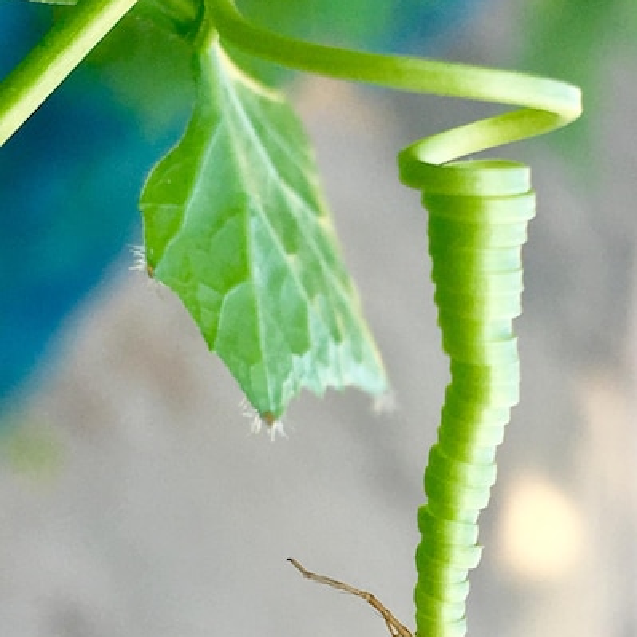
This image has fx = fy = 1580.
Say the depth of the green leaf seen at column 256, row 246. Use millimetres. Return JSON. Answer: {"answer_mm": 93}
